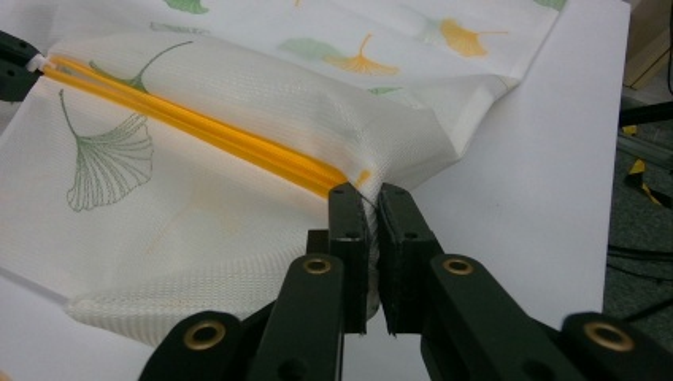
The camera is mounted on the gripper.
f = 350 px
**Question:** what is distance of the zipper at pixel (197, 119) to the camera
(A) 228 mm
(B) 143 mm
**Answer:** (B)

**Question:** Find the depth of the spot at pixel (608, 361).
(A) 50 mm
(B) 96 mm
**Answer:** (A)

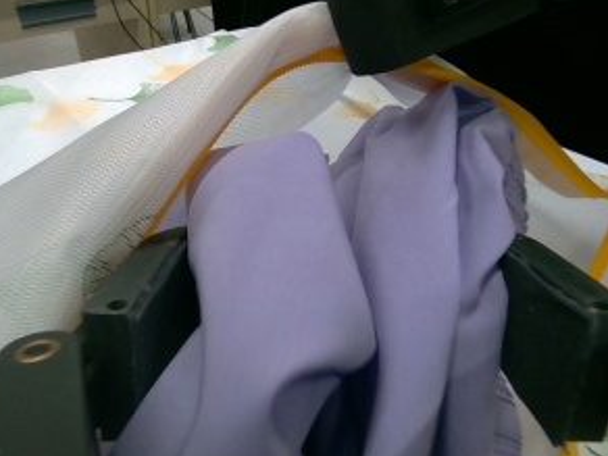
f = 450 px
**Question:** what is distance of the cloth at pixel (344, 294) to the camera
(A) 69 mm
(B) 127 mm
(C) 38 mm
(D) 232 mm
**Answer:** (A)

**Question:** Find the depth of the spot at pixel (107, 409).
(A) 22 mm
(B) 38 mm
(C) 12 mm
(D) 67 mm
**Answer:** (D)

